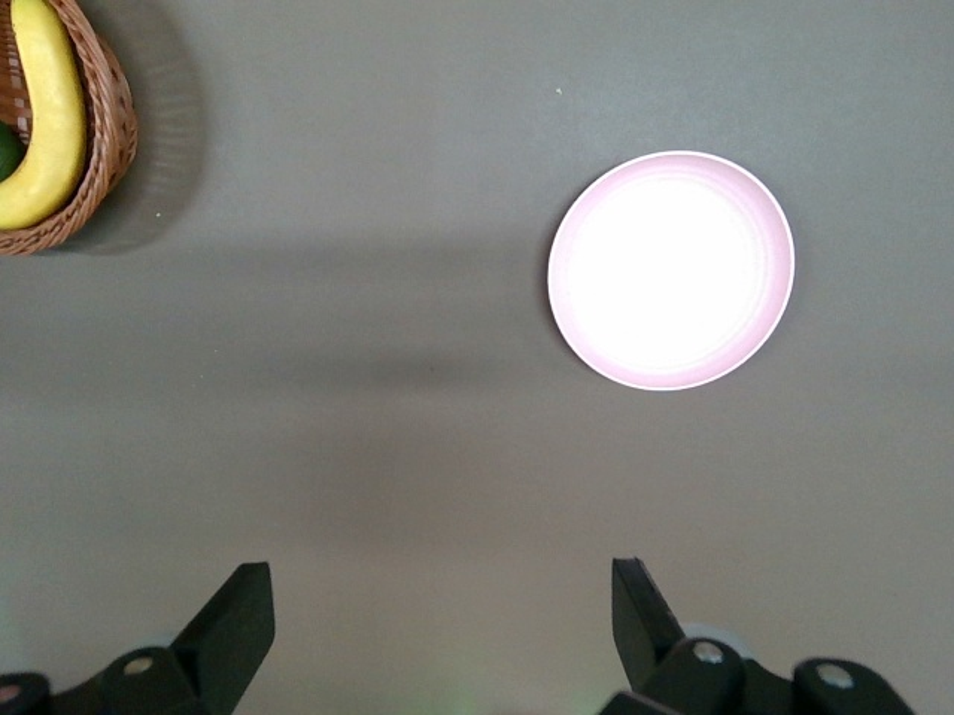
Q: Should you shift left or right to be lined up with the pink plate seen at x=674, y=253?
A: right
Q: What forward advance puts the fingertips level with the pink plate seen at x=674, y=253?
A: around 0.33 m
